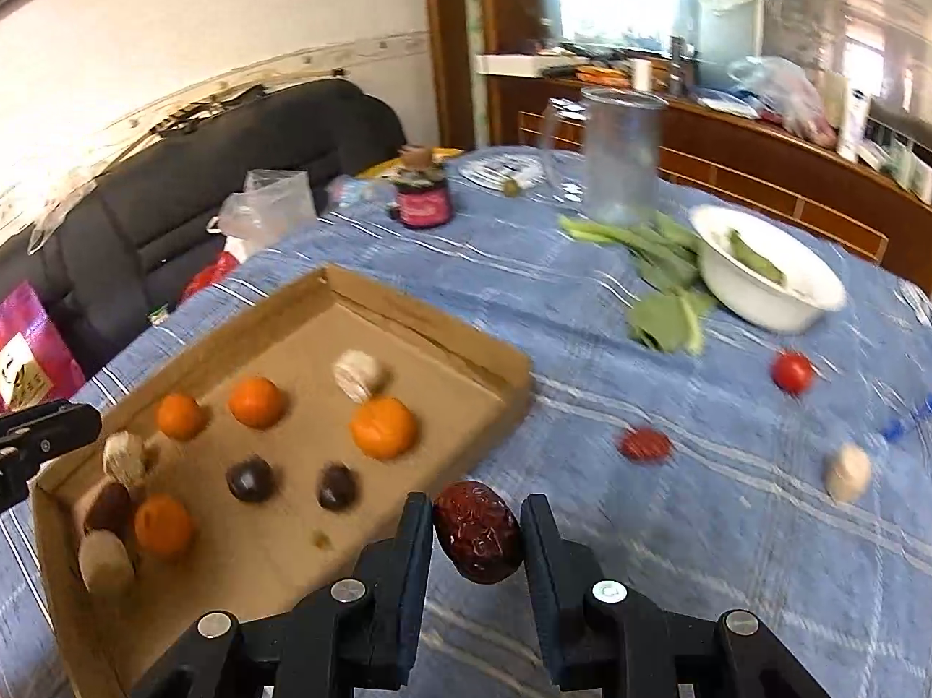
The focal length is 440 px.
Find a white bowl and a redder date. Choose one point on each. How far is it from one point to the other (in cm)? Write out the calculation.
White bowl: at (767, 295), depth ≈ 27.3 cm
Redder date: at (478, 530), depth ≈ 10.9 cm
Gap across the image ≈ 24.4 cm
Depth gap = 27.3 − 10.9 = 16.4 cm
Total distance = √(gap across the image² + depth gap²) = √(24.4² + 16.4²) = 29.4 cm
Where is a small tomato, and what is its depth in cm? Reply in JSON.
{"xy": [792, 371], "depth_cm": 25.1}
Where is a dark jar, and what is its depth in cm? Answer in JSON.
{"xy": [421, 199], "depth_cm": 42.7}
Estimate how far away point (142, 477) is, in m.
0.238
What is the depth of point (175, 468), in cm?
24.2
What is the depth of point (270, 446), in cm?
25.3
